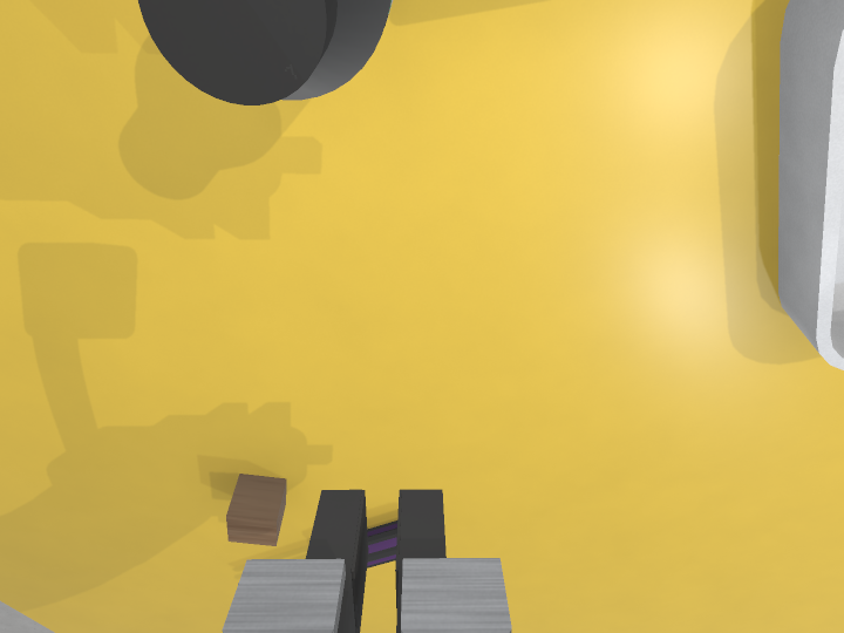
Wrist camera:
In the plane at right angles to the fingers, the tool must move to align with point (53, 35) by eleven centimetres to the left and twelve centimetres up.
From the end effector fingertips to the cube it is twenty centimetres.
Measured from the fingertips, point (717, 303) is eighteen centimetres away.
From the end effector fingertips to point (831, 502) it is thirty-four centimetres.
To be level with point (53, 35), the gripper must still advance nine centimetres.
